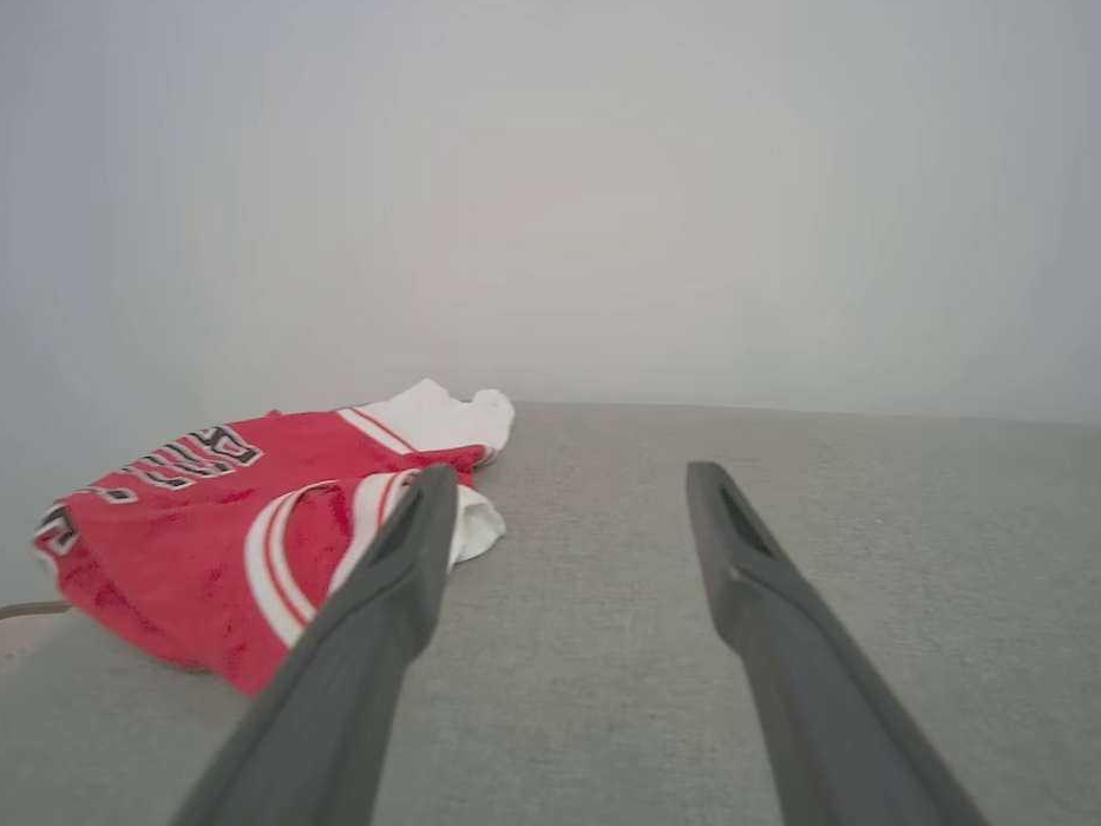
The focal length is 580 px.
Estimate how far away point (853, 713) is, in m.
0.06
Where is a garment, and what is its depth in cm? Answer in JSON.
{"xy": [201, 546], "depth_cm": 27.0}
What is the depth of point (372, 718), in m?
0.07
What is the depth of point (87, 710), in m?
0.26
